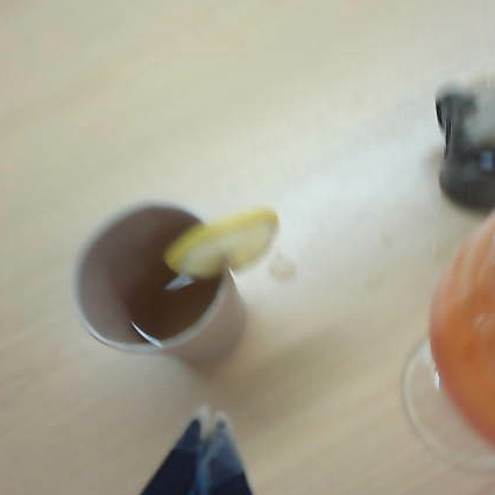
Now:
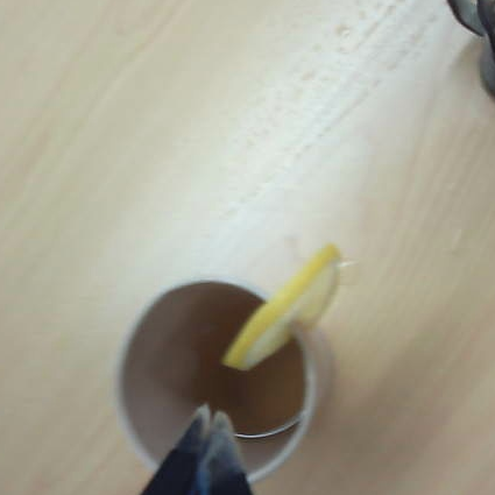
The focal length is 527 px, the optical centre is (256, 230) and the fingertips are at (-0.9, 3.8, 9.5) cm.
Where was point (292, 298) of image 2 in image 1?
[230, 228]
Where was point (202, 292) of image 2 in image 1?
[170, 219]
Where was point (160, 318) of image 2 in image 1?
[132, 227]
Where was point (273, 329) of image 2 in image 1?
[209, 247]
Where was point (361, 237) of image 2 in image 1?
[304, 247]
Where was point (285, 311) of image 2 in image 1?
[222, 237]
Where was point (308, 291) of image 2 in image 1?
[243, 231]
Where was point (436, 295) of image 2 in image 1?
[341, 310]
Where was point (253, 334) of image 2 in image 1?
[193, 243]
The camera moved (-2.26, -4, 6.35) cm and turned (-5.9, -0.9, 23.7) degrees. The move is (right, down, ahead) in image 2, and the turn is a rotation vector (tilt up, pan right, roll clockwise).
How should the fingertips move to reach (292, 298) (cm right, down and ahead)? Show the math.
Same point in image 1: (230, 228)
Lens distortion: small
With the camera's turn undone = (230, 228) rotated by (5.9, 0.9, -23.7) degrees = (228, 184)
Disparity in y = 184 − 298 = -114 px
Pixels from centre = 184 − 230 = -46 px
Depth = (focal length × move down − pixels from centre × move ahead) ÷ disparity = (527 × (-4) − (-46) × 6.35) ÷ (-114) = (-2108 − (-292.1)) ÷ (-114) = -1815.9 ÷ (-114) = 15.9 cm
Right of the camera = (x − centre x) × depth ÷ focal length = (292 − 256) × 15.9 ÷ 527 = 1.1 cm
Down from the camera = (y − centre y) × depth ÷ focal length = (298 − 230) × 15.9 ÷ 527 = 2.1 cm
Offset = (right, down, depth) − fingertips = (1.1, 2.1, 15.9) − (-0.9, 3.8, 9.5) = (2.0, -1.7, 6.4) cm
If I closed now, would that point be between the fingertips? no
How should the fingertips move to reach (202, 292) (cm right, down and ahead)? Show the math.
Same point in image 1: (170, 219)
Lens distortion: small
With the camera's turn undone = (170, 219) rotated by (5.9, 0.9, -23.7) degrees = (170, 200)
Disparity in y = 200 − 292 = -92 px
Pixels from centre = 200 − 230 = -30 px
Depth = (focal length × move down − pixels from centre × move ahead) ÷ disparity = (527 × (-4) − (-30) × 6.35) ÷ (-92) = (-2108 − (-190.5)) ÷ (-92) = -1917.5 ÷ (-92) = 20.8 cm
Right of the camera = (x − centre x) × depth ÷ focal length = (202 − 256) × 20.8 ÷ 527 = -2.1 cm
Down from the camera = (y − centre y) × depth ÷ focal length = (292 − 230) × 20.8 ÷ 527 = 2.4 cm
Offset = (right, down, depth) − fingertips = (-2.1, 2.4, 20.8) − (-0.9, 3.8, 9.5) = (-1.2, -1.4, 11.3) cm
If I closed now, would that point be between the fingertips? no
